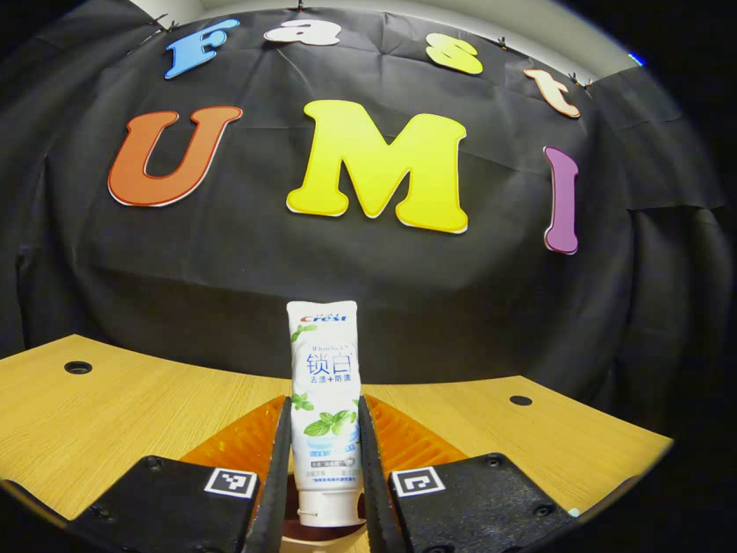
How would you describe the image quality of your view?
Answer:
Bright and fairly clear, with fisheye distortion and dark corners
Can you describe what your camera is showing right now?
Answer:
A white Crest toothpaste tube stands upright between my gripper's fingers over a light wooden table, with a black cloth backdrop behind it carrying colorful letters that spell "Fast UMI".
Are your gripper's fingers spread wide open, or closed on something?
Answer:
Closed on something
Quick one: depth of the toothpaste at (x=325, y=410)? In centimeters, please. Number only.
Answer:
11.0
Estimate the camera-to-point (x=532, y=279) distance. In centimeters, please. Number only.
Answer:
57.3
